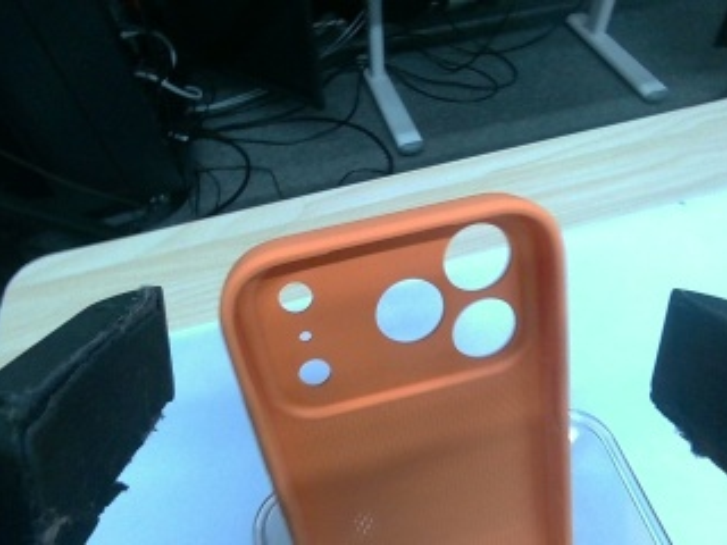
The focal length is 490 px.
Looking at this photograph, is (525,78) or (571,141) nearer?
(571,141)

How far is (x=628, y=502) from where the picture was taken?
0.189 metres

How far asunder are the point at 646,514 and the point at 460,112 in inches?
54.50

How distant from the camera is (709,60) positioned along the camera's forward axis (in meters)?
1.491

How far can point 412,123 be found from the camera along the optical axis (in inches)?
54.27

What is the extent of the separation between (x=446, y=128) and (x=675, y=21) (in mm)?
949

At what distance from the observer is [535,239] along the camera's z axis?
4.32 inches

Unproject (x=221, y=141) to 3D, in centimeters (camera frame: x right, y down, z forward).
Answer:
(-41.4, -38.2, 144.2)

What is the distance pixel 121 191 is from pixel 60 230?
19.4 cm

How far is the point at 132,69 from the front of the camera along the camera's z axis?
3.700 feet

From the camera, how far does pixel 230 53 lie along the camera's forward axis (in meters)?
1.326

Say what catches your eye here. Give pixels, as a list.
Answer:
- clear plastic tray (621,478)
- orange phone case (410,455)

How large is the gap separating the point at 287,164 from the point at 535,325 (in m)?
1.311

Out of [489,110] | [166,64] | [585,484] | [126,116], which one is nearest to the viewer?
[585,484]

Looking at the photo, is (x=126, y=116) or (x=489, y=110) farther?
(x=489, y=110)

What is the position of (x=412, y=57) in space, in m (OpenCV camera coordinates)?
(0.162, -0.708, 1.621)

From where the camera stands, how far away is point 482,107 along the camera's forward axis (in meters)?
1.440

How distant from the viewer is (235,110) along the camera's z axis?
152.3 cm
